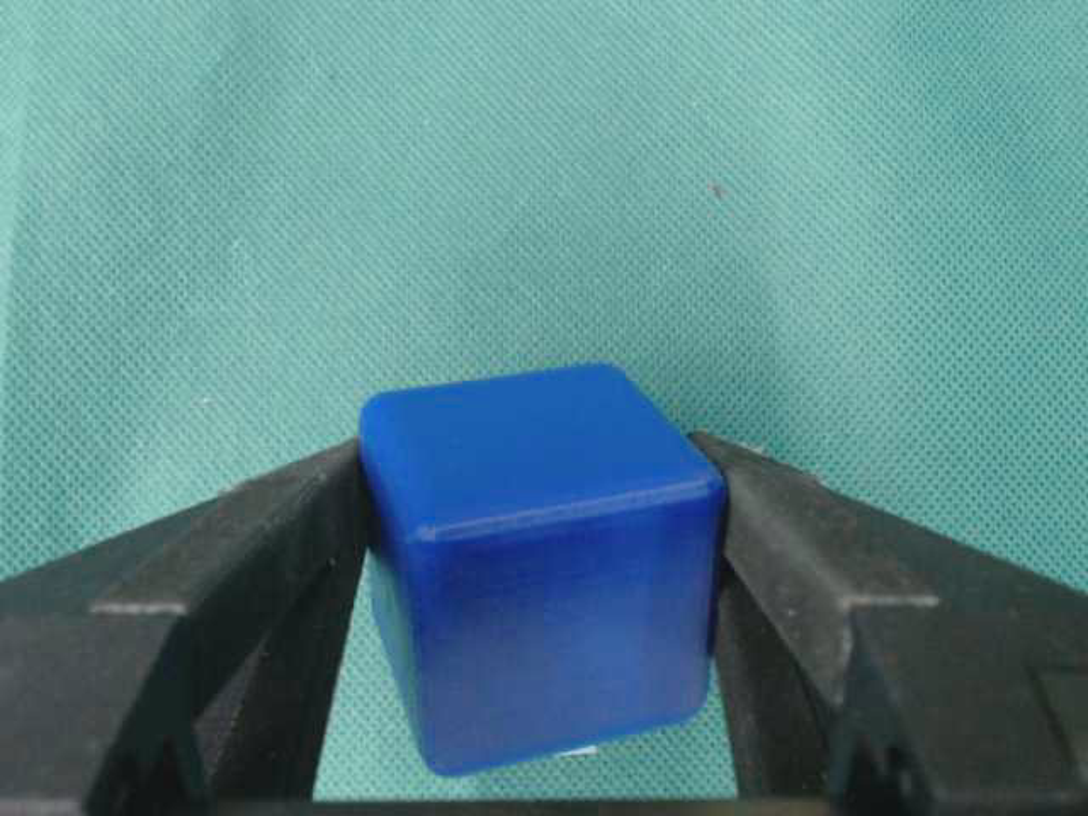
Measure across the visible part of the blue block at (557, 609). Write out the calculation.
Actual size ≈ 5.0 cm
Endpoints: (526, 374), (576, 748)
Size in pixels = √((576 − 526)² + (748 − 374)²) = 377 px
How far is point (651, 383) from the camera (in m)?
0.196
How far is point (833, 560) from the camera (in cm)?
10.5
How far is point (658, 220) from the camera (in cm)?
20.0
